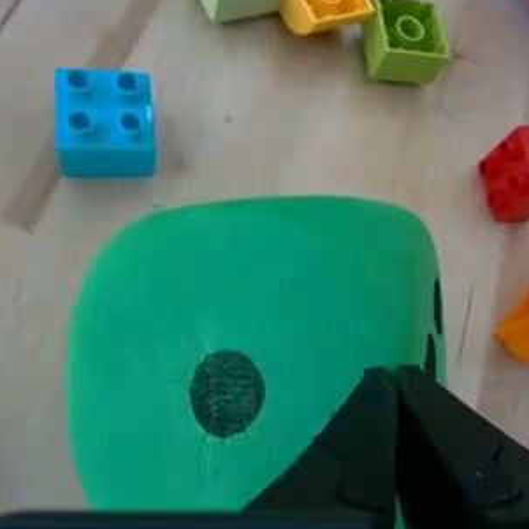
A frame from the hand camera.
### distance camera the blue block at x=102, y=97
7.7in

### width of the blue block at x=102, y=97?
1.2in

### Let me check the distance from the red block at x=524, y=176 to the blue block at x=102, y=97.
6.6in

